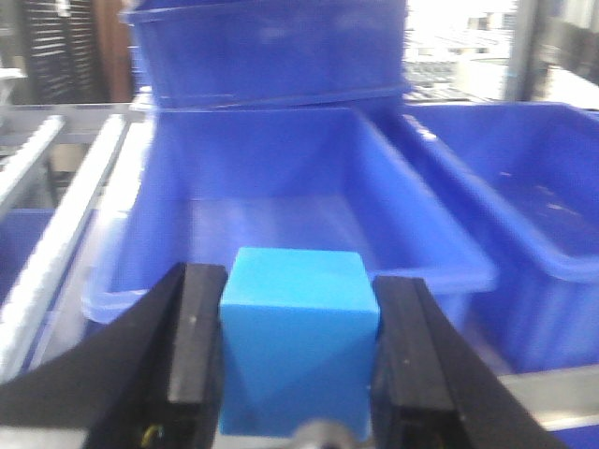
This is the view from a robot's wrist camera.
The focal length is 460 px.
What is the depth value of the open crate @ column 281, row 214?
Approximately 0.815 meters
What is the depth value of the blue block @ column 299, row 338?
Approximately 0.103 meters
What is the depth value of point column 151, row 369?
Approximately 0.078 meters
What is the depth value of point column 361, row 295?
Approximately 0.106 meters
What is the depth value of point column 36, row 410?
Approximately 0.058 meters
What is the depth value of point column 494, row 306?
Approximately 0.537 meters
